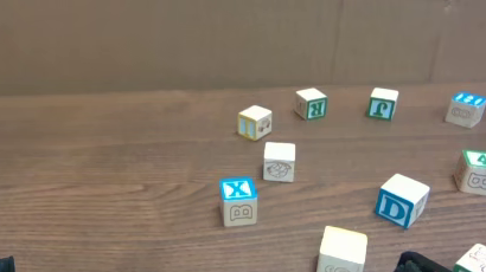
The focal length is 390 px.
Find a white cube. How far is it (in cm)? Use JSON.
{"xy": [279, 151], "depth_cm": 38.7}
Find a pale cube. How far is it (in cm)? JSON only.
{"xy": [345, 243], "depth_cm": 27.8}
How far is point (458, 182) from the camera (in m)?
0.370
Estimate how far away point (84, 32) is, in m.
0.602
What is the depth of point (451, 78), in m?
0.581
